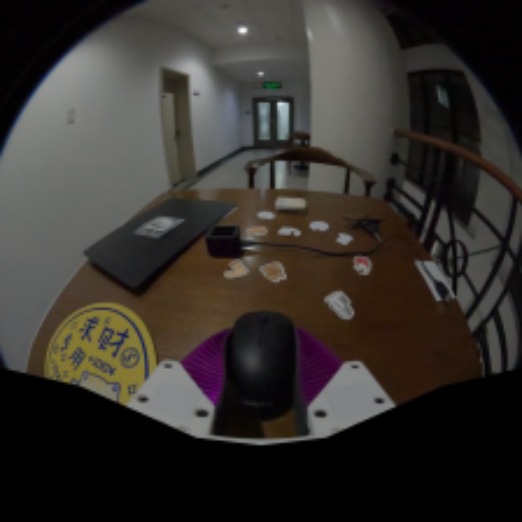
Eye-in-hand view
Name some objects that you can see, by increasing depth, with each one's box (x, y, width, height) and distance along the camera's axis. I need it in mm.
- paper sticker: [324, 291, 30, 28]; 237 mm
- paper sticker: [259, 261, 28, 21]; 286 mm
- paper sticker: [224, 259, 25, 21]; 288 mm
- paper sticker: [354, 256, 19, 19]; 292 mm
- black charging dock: [205, 226, 37, 33]; 303 mm
- black laptop: [84, 198, 151, 96]; 325 mm
- paper sticker: [336, 233, 18, 12]; 353 mm
- paper sticker: [135, 217, 49, 21]; 379 mm
- wooden chair: [245, 147, 133, 49]; 1070 mm

